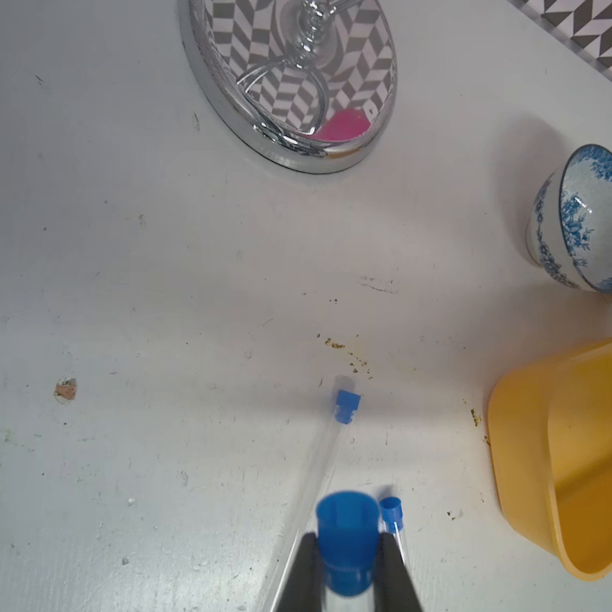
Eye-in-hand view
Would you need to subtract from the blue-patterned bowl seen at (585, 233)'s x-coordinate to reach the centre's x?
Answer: yes
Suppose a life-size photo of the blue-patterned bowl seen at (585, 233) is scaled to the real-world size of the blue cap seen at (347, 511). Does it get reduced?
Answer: yes
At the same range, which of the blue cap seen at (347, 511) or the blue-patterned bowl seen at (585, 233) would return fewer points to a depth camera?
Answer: the blue cap
